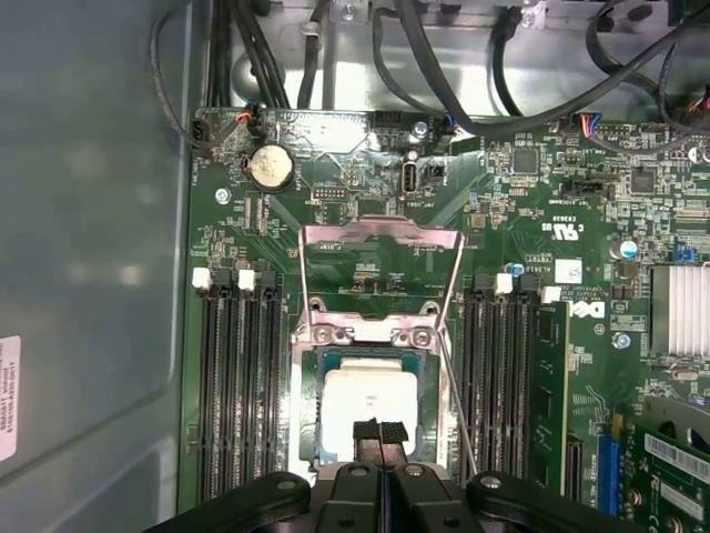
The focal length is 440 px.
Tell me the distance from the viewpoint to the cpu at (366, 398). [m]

It's 0.203 m away.

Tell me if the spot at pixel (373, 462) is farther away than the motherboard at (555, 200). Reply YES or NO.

NO.

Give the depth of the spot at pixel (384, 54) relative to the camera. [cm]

The spot at pixel (384, 54) sits about 22.9 cm away.

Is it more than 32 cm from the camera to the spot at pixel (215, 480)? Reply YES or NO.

NO.

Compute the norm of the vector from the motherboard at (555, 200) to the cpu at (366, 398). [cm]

Close to 13.2 cm.

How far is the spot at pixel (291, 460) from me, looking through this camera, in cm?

21.0 cm from the camera.

